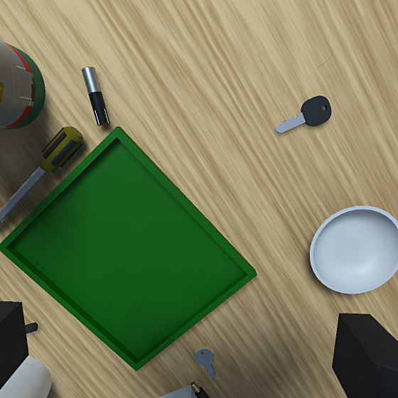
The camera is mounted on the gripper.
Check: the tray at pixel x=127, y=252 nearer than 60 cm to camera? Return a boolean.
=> True
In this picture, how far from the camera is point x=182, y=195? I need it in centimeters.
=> 25.1 cm.
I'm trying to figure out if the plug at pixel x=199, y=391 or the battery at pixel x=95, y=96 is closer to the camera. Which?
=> The battery.
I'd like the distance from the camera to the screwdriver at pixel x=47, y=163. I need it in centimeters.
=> 23.6 cm.
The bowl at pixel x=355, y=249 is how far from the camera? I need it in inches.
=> 10.4 in.
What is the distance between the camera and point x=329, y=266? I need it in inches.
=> 10.5 in.
